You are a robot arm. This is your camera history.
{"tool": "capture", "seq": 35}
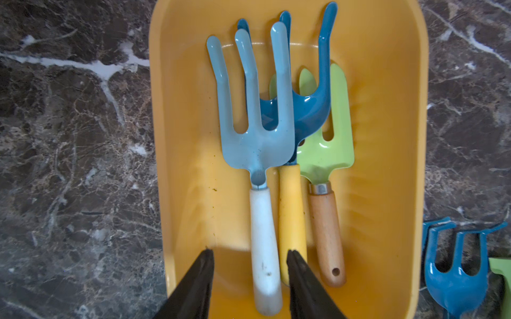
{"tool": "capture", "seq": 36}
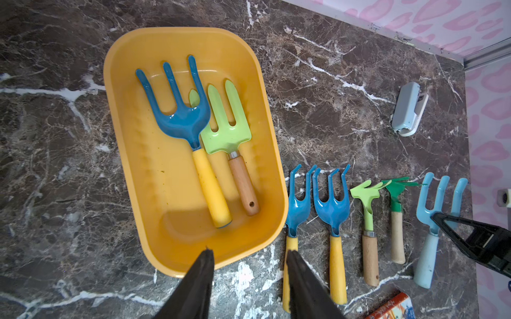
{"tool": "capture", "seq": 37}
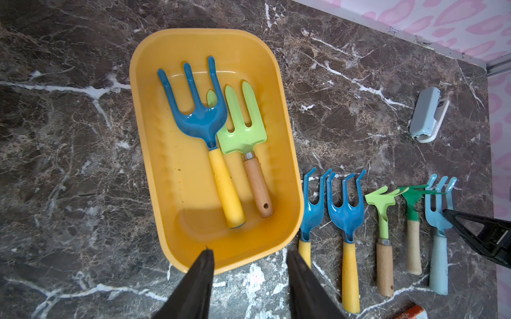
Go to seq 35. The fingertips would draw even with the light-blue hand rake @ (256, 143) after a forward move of 7.6 cm.
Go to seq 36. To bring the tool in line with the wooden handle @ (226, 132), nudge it left.
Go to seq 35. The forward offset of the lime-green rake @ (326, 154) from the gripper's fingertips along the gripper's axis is 8.4 cm.
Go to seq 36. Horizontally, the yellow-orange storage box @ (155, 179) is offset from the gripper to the left.
